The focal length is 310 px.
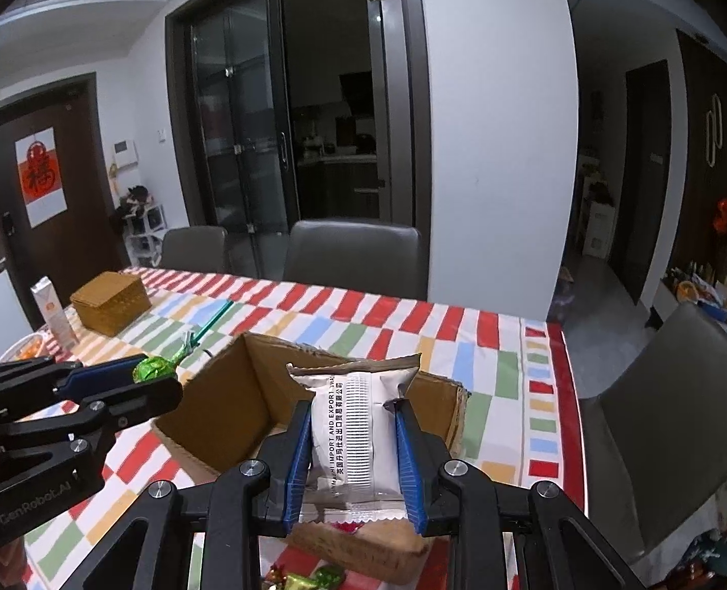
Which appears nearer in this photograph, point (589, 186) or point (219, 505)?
point (219, 505)

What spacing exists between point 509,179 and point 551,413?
3.355 feet

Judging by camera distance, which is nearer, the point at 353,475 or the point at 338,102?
the point at 353,475

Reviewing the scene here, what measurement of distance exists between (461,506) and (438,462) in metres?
0.019

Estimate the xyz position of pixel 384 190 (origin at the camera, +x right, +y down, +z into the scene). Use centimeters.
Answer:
(11.1, -55.6, 160.4)

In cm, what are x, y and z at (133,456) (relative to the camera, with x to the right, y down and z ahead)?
(-33.0, 22.4, 31.5)

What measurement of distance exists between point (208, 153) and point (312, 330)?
5.693 ft

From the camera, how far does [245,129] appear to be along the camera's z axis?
1.528m

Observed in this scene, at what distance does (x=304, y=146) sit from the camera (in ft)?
11.925

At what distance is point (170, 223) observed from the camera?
6.382ft

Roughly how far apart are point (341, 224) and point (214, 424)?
2.038 feet

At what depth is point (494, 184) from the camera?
114.2cm

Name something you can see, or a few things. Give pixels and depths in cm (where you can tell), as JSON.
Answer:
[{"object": "white packet", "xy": [353, 422], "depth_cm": 9.8}, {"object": "carton", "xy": [54, 309]}]

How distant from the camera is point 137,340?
56.7cm

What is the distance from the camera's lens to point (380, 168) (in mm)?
1553

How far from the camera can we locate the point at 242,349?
0.316m

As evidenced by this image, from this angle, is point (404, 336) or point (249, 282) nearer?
point (404, 336)

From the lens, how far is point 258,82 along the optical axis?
1353mm
